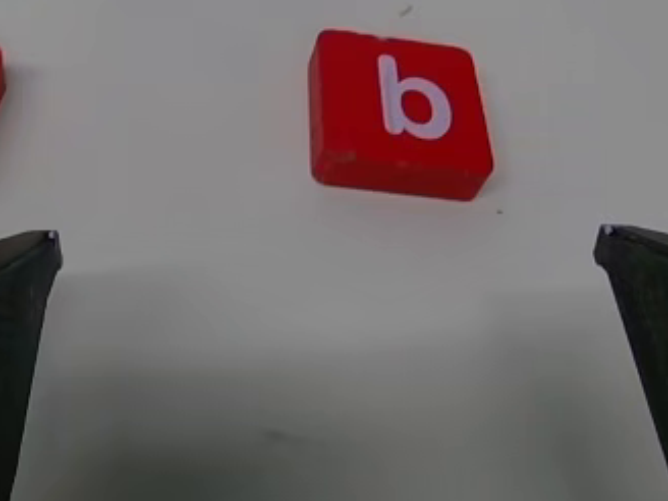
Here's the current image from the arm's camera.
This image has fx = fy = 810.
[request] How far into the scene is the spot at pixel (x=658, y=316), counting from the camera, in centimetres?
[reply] 9.4 centimetres.
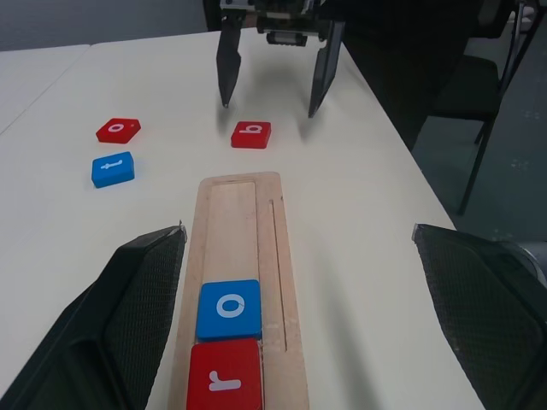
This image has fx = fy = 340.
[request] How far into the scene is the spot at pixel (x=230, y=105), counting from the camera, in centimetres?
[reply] 33.5 centimetres.
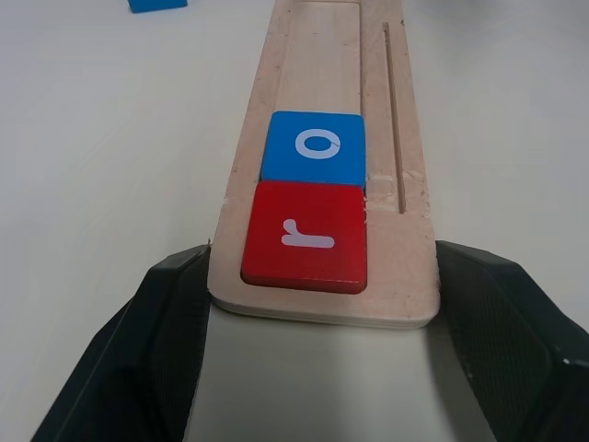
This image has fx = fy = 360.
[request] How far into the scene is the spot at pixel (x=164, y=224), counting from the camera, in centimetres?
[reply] 11.6 centimetres.
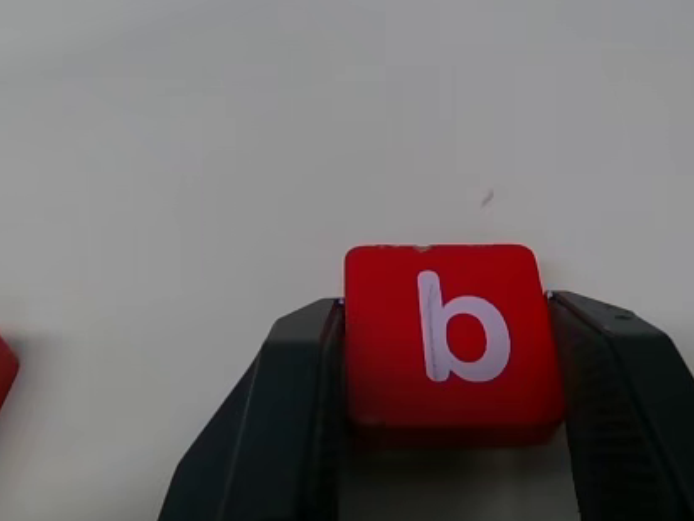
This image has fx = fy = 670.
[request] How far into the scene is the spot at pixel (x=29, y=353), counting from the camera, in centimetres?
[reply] 10.9 centimetres.
